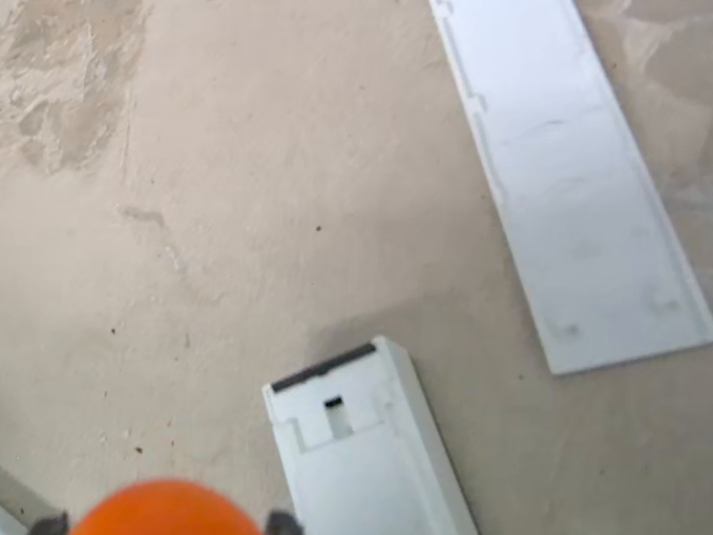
| point column 510, row 428 z-depth | 17 cm |
| straight-line distance point column 510, row 428 to point column 269, row 353 | 6 cm |
| point column 553, row 201 z distance from camera | 17 cm |
| range delta point column 50, row 140 minus point column 636, row 428 | 8 cm |
| point column 323, row 451 compared to point column 457, row 81, nearer | point column 323, row 451 |
| distance from point column 553, row 201 to point column 323, row 451 | 7 cm |
